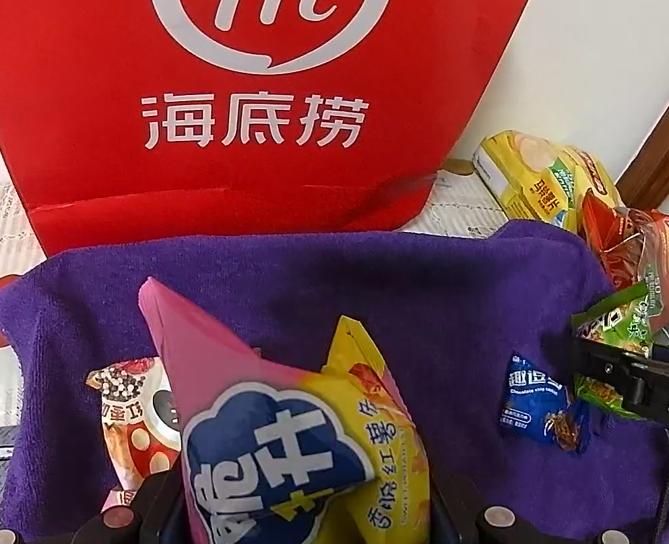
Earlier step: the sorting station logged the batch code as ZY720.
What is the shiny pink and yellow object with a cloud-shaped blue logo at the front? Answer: A snack packet
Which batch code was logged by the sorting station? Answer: ZY720
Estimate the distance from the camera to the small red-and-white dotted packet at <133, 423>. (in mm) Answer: 116 millimeters
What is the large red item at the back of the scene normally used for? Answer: It is normally used for carrying goods or takeaway food.
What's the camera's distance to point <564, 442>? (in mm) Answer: 188 millimeters
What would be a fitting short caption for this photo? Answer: Gripper view of snacks on purple cloth
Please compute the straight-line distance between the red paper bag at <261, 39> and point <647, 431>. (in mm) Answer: 294 millimeters
